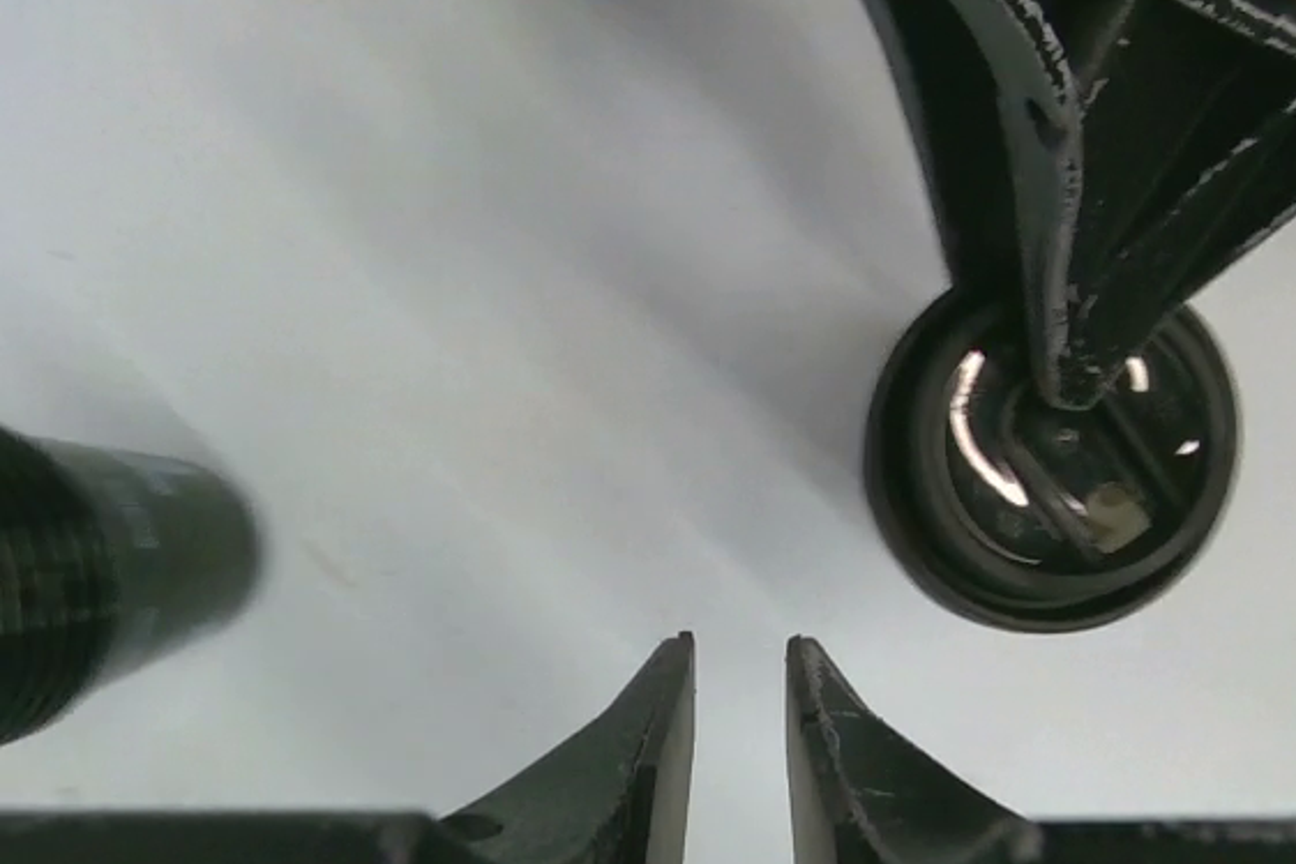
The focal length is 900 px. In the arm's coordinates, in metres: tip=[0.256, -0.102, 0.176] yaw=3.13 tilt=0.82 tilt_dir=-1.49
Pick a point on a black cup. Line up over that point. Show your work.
Black cup: pixel (130, 551)
Where the gripper would land: (786, 562)
Error right in the image ~ -0.183 m
Error up in the image ~ 0.010 m
Image right, in the arm's axes = (cos(yaw), sin(yaw)) = (cos(3.13), sin(3.13)) = (-1.000, 0.012)
Image up, in the arm's axes = (-sin(yaw), cos(yaw)) = (-0.012, -1.000)
Move = error right * image right + error up * image up = -0.183 * (-1.000, 0.012) + 0.010 * (-0.012, -1.000) = (0.183, -0.012) m
Goal = tip + move = (0.256, -0.102) + (0.183, -0.012) = (0.439, -0.114) m
Distance to move = sqrt(0.183**2 + (-0.012)**2) = 0.183 m
Lined up before moving (within 0.02 m)? 0.183 >= 0.02, so no
